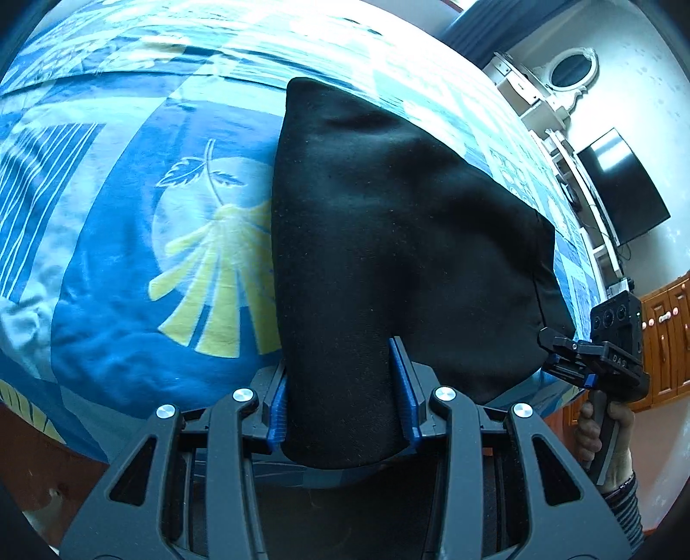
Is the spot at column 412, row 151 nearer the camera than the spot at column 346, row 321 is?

No

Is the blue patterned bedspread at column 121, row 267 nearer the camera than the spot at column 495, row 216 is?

Yes

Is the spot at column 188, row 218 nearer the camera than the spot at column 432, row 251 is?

Yes

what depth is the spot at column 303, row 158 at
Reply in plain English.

Roughly 5.3 in from the viewpoint.

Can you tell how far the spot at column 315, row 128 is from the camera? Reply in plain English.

5.9 in or so.

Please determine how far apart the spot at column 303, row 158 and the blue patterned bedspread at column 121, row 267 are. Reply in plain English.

About 4.7 in apart.

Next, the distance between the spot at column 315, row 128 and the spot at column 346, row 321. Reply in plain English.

They're about 4.8 in apart.

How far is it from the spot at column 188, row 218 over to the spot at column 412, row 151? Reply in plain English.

Straight line: 6.1 in.

